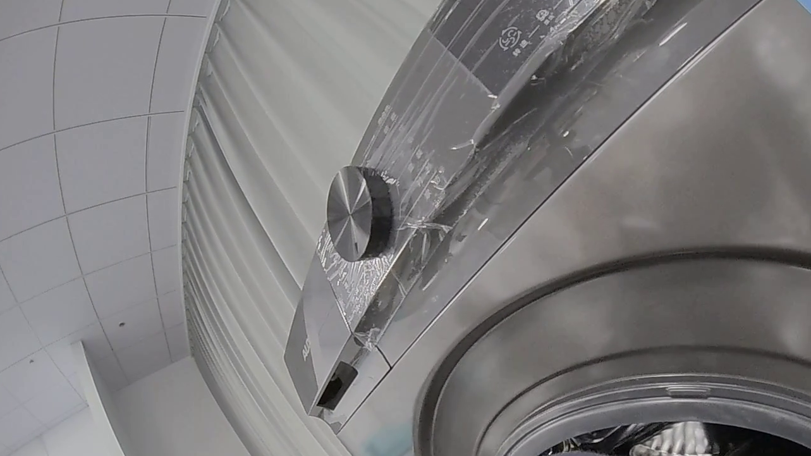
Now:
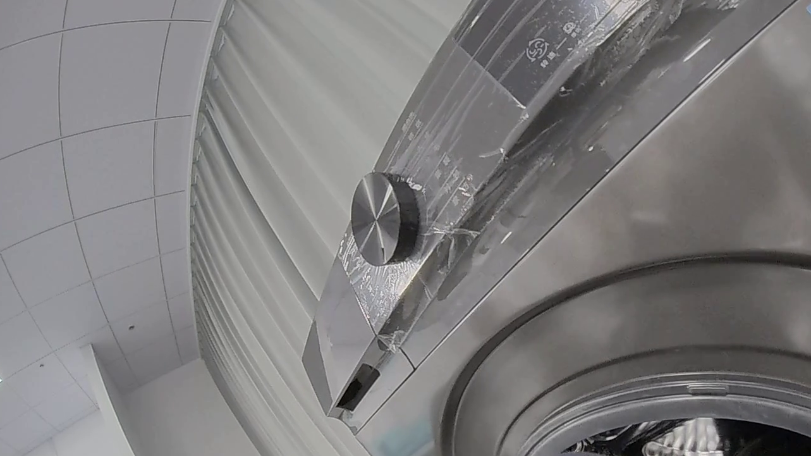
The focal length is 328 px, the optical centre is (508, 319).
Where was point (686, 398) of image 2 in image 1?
[667, 401]
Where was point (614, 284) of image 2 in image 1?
[596, 278]
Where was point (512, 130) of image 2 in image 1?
[483, 121]
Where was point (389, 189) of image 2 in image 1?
[362, 183]
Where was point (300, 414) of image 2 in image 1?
[290, 415]
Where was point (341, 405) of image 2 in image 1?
[322, 404]
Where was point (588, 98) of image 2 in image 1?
[561, 86]
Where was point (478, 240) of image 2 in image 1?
[453, 232]
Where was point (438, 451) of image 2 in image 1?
[417, 450]
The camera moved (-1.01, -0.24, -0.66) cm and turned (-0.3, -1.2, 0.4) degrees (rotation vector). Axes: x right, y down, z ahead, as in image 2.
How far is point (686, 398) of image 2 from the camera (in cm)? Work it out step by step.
Same point in image 1: (667, 401)
Lens distortion: too large to triangulate
Depth by eye ≈ 15.9 cm
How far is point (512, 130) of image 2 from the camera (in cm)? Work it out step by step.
Same point in image 1: (483, 121)
Lens distortion: too large to triangulate
Depth by eye ≈ 13.8 cm
